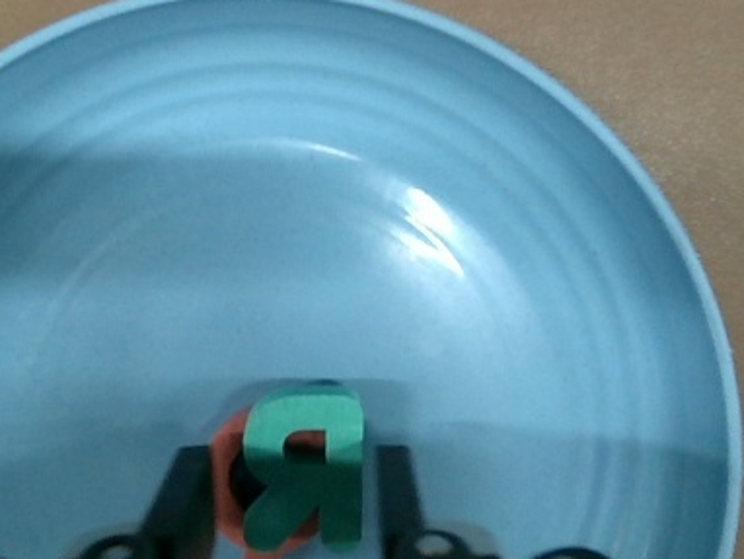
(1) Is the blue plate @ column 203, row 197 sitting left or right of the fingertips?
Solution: left
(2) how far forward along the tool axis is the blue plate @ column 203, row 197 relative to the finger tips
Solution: 1.4 cm
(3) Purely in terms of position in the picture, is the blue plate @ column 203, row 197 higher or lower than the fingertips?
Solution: higher
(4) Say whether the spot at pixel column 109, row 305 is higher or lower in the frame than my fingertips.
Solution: higher
